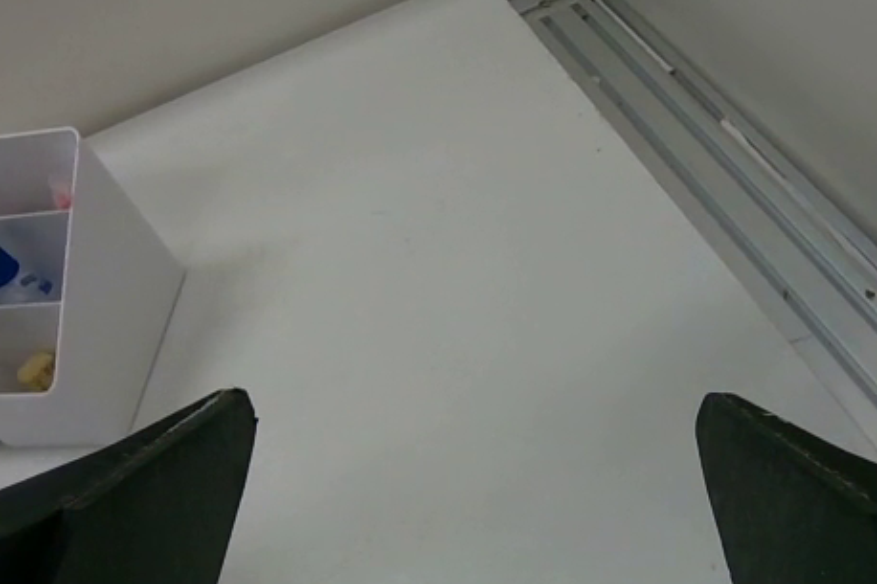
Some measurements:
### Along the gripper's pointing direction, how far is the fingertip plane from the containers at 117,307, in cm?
21.8

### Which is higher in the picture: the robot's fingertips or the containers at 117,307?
the containers at 117,307

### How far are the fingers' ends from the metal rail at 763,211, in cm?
40.3

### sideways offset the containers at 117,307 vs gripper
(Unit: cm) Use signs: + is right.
-21.9

